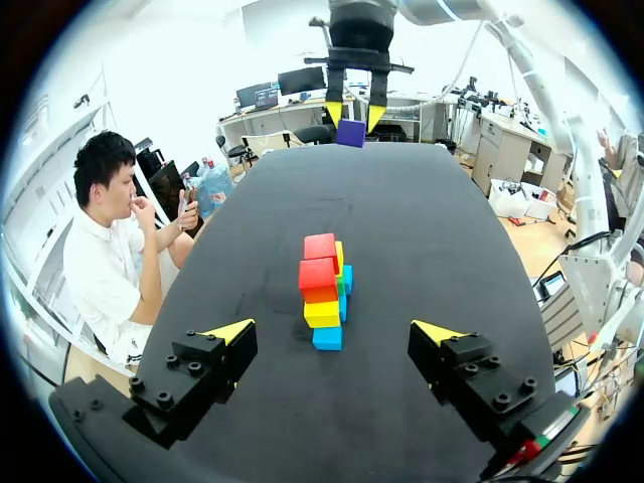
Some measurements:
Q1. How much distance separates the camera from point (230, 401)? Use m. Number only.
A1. 0.195

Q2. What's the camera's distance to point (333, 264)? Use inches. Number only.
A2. 7.4

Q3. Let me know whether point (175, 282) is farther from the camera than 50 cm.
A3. no

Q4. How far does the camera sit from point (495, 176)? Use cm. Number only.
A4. 145.0

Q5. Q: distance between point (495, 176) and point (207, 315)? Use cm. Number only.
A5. 220.6

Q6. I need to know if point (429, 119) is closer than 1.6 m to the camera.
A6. no

